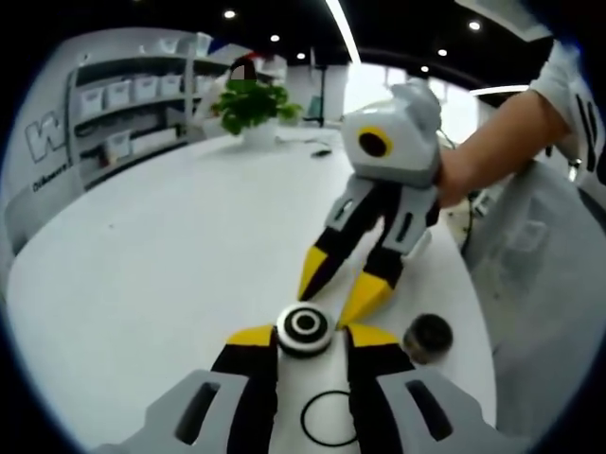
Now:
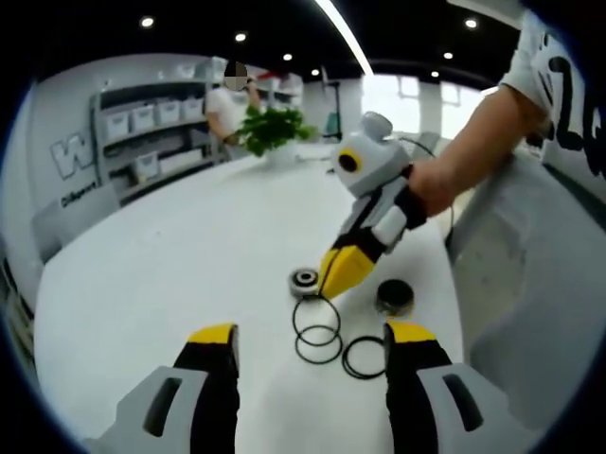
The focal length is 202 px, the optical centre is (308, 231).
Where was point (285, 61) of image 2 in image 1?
[272, 42]
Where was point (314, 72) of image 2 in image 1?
[300, 55]
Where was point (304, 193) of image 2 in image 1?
[288, 178]
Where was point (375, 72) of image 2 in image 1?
[363, 61]
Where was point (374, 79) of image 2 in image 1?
[361, 68]
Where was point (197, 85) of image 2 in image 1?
[178, 61]
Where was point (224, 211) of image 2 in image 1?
[190, 198]
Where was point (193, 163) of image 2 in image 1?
[167, 142]
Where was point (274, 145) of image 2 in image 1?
[253, 122]
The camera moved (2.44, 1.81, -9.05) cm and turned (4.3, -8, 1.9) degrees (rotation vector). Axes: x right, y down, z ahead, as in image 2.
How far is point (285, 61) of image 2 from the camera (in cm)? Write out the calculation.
Match in image 1: (272, 42)
Lens distortion: too large to triangulate
Estimated depth: about 339.6 cm
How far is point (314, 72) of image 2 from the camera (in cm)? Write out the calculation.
Match in image 1: (300, 55)
Lens distortion: too large to triangulate
Estimated depth: about 378.5 cm
